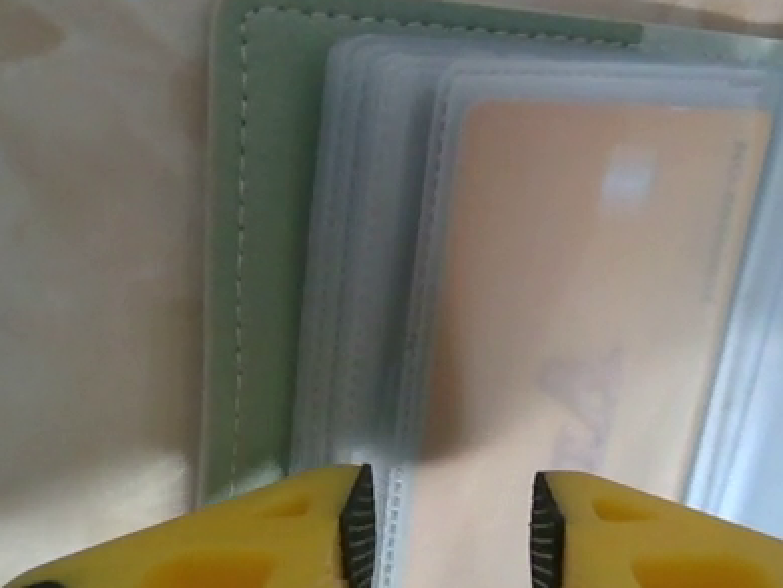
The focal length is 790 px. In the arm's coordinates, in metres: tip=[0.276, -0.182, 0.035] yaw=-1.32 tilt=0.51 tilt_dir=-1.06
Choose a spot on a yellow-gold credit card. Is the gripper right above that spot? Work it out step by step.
Yellow-gold credit card: at (593, 294)
Going straight down, the gripper lands at: (416, 457)
Offset right in the picture ≈ 0.028 m
Offset up in the picture ≈ 0.017 m
Picture right, in the arm's axes = (cos(yaw), sin(yaw)) = (cos(-1.32), sin(-1.32)) = (0.248, -0.969)
Picture up, in the arm's axes = (-sin(yaw), cos(yaw)) = (0.969, 0.248)
Move = offset right × picture right + offset up × picture up = 0.028 × (0.248, -0.969) + 0.017 × (0.969, 0.248) = (0.023, -0.023) m
Target = tip + move = (0.276, -0.182) + (0.023, -0.023) = (0.299, -0.205) m
Length of the move = √(0.023² + (-0.023)²) = 0.033 m
Lined up (within 0.02 m)? 0.033 ≥ 0.02, so no
